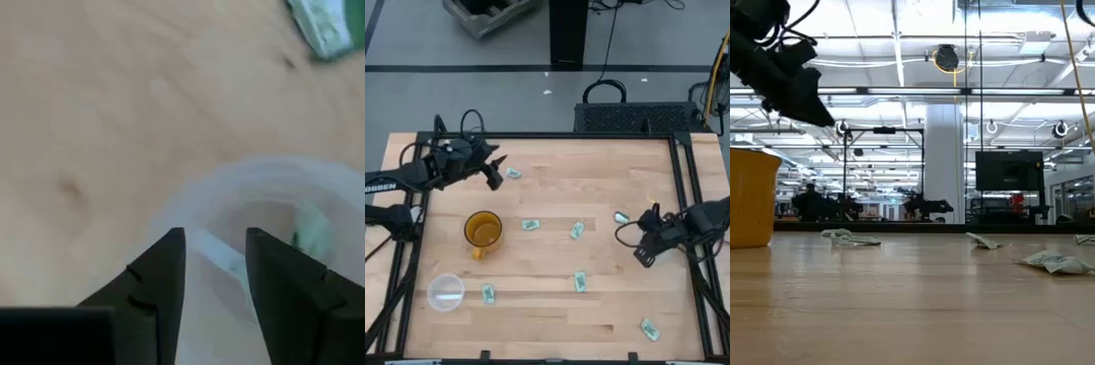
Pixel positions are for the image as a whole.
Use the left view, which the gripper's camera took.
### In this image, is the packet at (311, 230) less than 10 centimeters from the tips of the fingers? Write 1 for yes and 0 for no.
1

